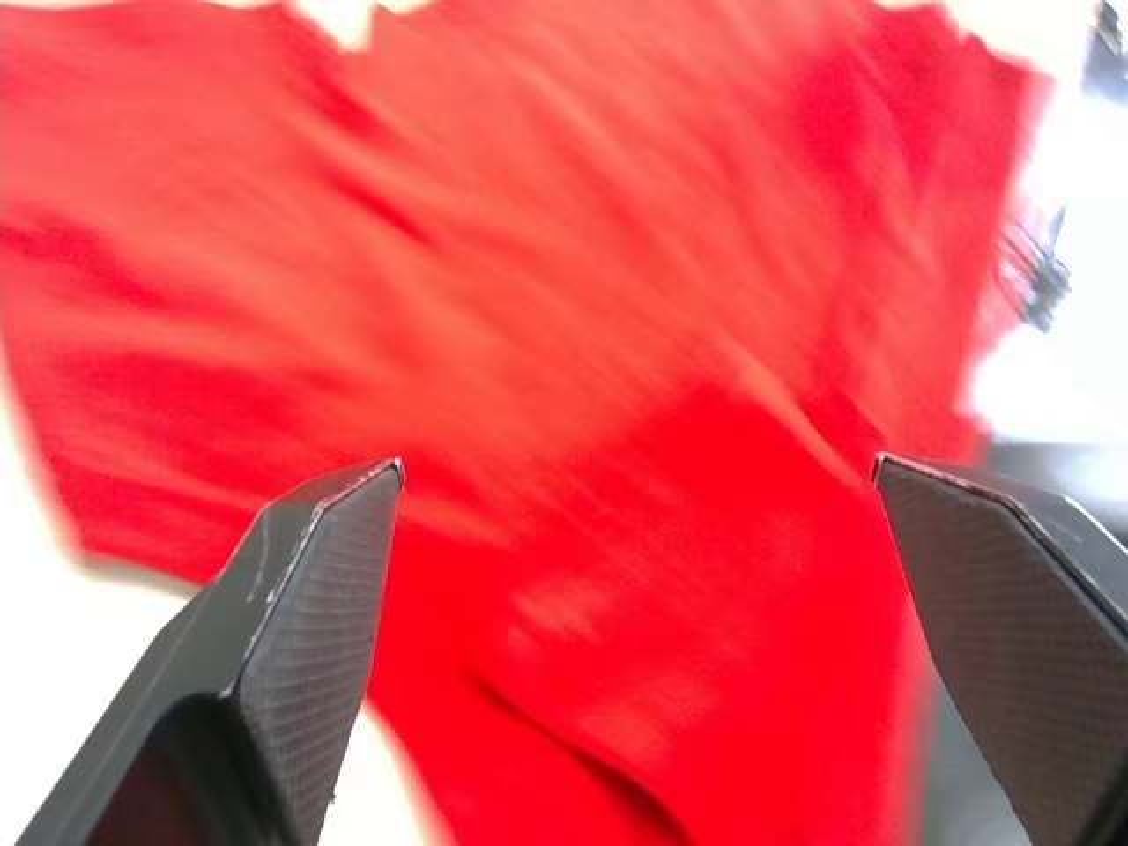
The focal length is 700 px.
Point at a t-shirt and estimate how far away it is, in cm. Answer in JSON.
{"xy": [617, 351], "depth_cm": 21.4}
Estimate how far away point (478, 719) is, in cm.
15.4
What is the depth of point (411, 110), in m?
0.263
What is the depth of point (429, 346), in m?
0.202
